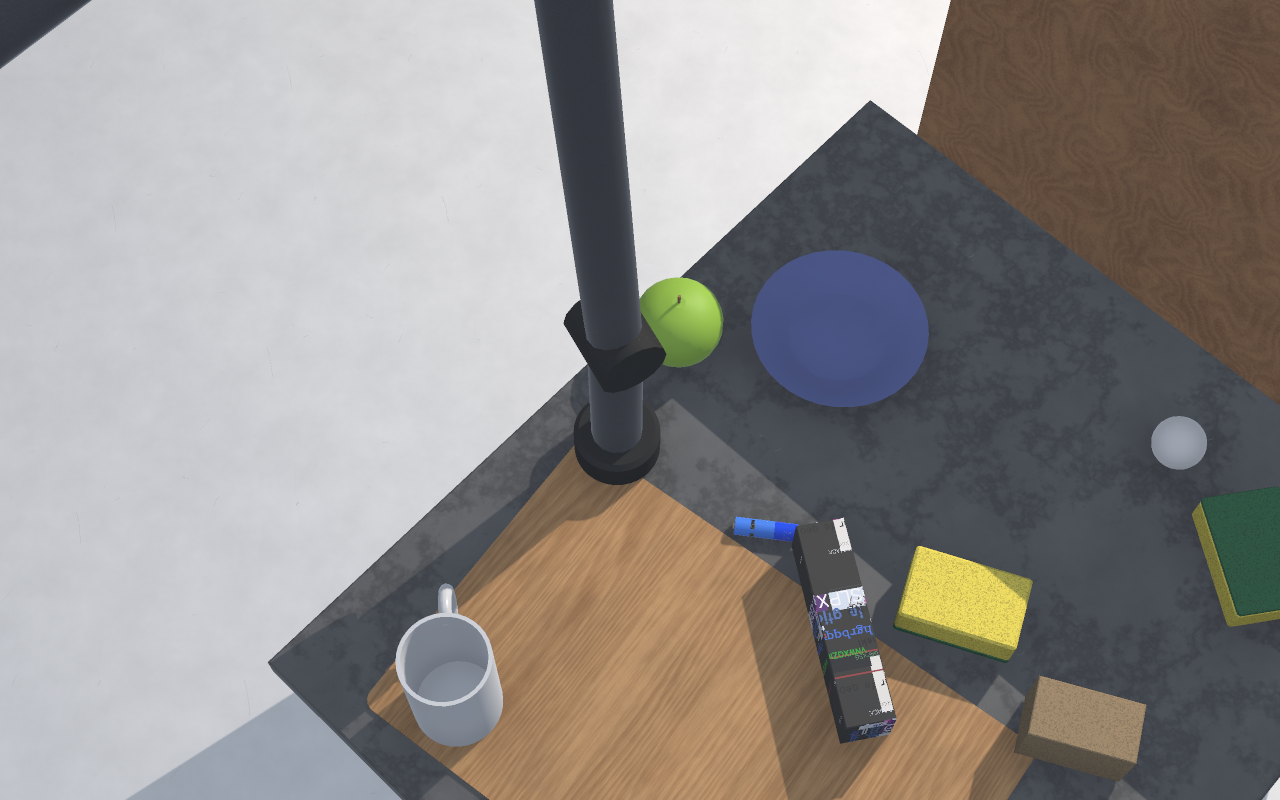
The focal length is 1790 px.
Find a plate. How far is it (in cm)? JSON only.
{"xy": [839, 328], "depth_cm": 149.4}
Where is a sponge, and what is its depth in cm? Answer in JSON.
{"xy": [1243, 552], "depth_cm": 137.9}
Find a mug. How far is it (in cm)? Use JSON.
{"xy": [450, 673], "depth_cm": 136.3}
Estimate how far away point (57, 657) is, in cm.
202.4
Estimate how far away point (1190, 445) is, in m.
1.409
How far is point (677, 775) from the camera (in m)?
1.333
